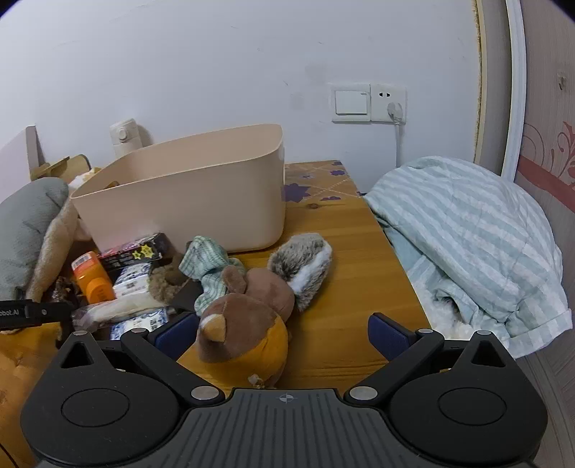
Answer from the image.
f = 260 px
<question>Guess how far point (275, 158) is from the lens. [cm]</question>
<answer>26.2 cm</answer>
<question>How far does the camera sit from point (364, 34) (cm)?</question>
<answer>39.7 cm</answer>
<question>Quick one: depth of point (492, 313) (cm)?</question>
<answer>25.7 cm</answer>
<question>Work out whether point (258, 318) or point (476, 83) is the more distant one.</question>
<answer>point (476, 83)</answer>
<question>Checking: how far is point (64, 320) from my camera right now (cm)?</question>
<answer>19.4 cm</answer>
